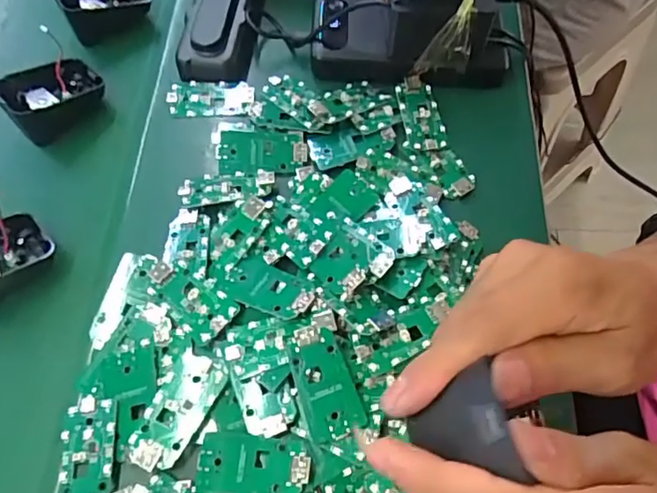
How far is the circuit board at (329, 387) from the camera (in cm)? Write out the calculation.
Opposite edges: (303, 329), (343, 439)
Real size ~ 6.6 cm
Size in pixels = sqrt((343 - 303)**2 + (439 - 329)**2) = 117 px
Focal length ~ 550 px
Distance from the camera = focal length * real size / size in pixels = 550 * 6.6 / 117 = 31.0 cm
